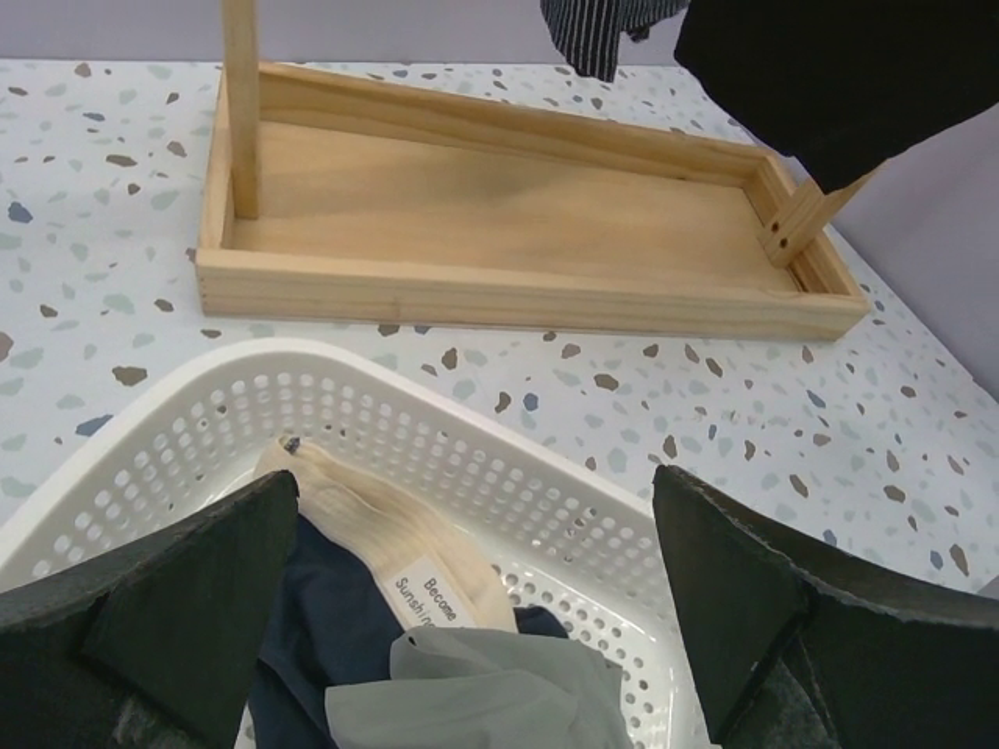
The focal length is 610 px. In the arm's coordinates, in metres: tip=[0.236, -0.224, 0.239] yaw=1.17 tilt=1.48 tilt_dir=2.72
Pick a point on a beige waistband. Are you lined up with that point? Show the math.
Beige waistband: pixel (375, 521)
Going straight down, the gripper lands at: (390, 640)
Error right in the picture ≈ -0.012 m
Error up in the picture ≈ 0.065 m
Picture right, in the arm's axes = (cos(yaw), sin(yaw)) = (cos(1.17), sin(1.17)) = (0.390, 0.921)
Picture up, in the arm's axes = (-sin(yaw), cos(yaw)) = (-0.921, 0.390)
Move = error right × picture right + error up × picture up = -0.012 × (0.390, 0.921) + 0.065 × (-0.921, 0.390) = (-0.065, 0.014) m
New position = tip + move = (0.236, -0.224) + (-0.065, 0.014) = (0.171, -0.210) m
Length of the move = √((-0.065)² + 0.014²) = 0.066 m
Lined up (within 0.02 m)? 0.066 ≥ 0.02, so no
